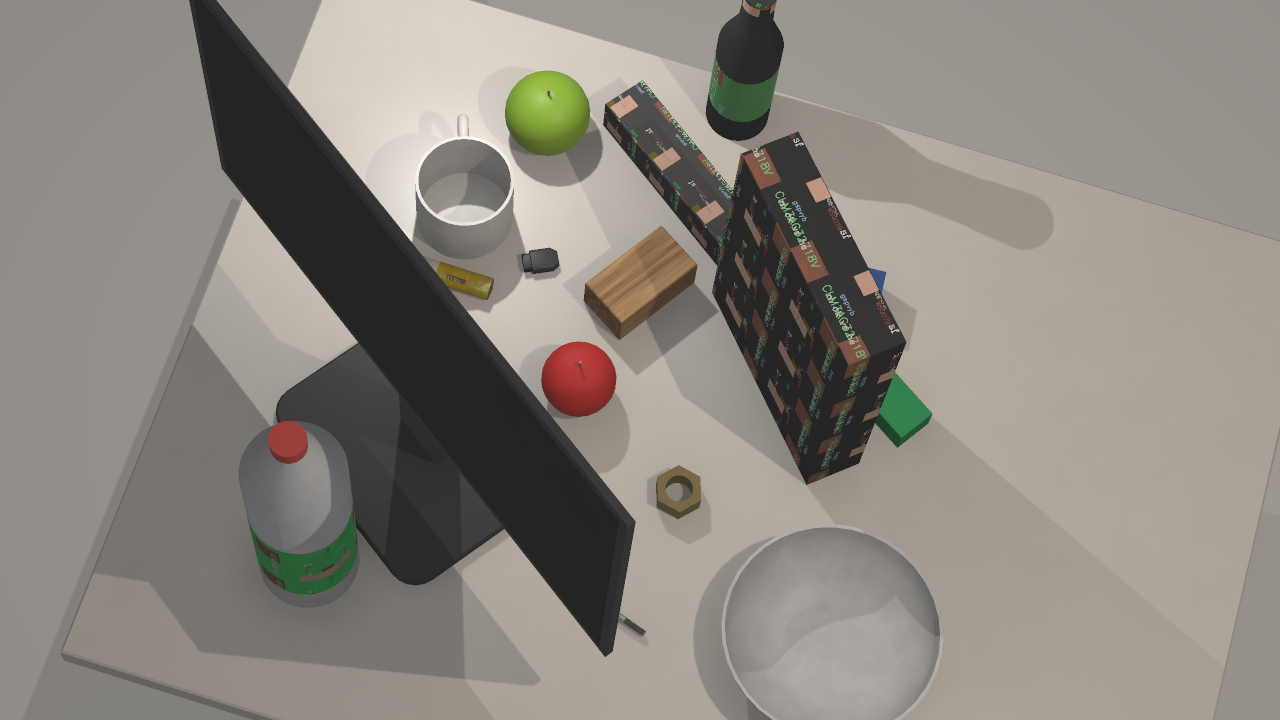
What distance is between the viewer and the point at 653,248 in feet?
8.207

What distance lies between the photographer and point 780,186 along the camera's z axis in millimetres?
2254

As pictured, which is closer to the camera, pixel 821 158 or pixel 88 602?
pixel 88 602

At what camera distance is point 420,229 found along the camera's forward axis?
253.3 centimetres

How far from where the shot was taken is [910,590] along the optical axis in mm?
2407

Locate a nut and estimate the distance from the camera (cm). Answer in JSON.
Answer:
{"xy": [681, 478], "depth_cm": 245.2}

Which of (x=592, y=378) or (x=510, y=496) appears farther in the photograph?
(x=592, y=378)

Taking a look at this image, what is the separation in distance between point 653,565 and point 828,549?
156mm

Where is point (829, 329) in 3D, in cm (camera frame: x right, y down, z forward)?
(15.3, -2.5, 221.0)

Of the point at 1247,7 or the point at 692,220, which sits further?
the point at 1247,7

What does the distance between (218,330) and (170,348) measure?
0.750m

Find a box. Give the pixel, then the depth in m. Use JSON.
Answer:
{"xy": [671, 164], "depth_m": 2.532}

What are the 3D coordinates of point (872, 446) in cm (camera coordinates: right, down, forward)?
(21.1, 7.8, 248.8)

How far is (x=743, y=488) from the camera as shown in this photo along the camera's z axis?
2.466 meters

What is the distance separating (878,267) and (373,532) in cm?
53.3

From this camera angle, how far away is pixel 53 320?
3.229m

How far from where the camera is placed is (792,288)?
226.9 centimetres

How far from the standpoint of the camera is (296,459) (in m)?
2.135

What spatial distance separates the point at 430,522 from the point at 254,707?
0.223 meters
